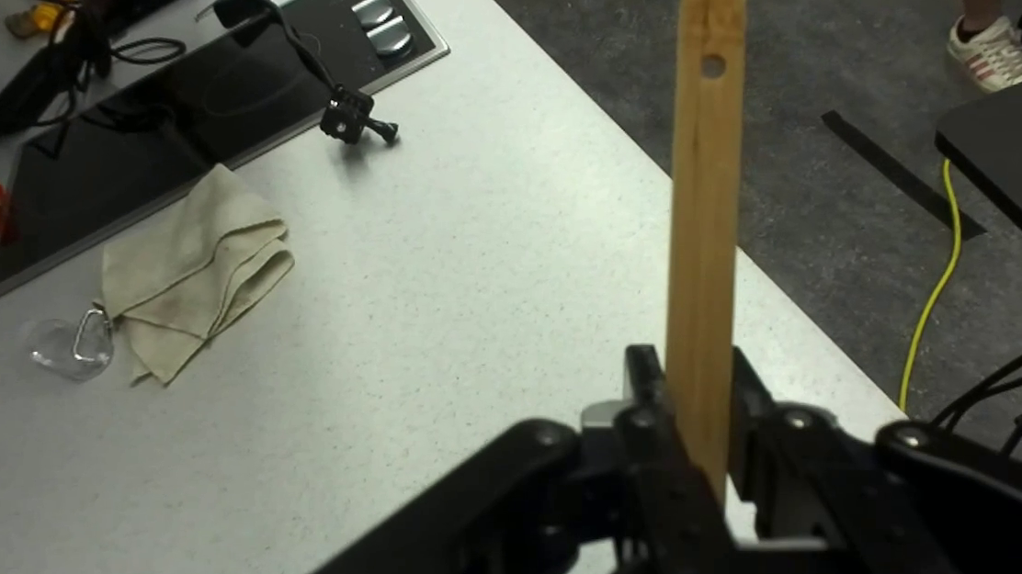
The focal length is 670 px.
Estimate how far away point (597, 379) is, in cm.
38.4
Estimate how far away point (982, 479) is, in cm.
10.6
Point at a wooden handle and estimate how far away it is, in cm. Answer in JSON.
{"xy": [709, 59], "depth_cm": 14.2}
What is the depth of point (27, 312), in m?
0.606
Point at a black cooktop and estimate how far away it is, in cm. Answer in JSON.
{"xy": [235, 97], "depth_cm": 73.1}
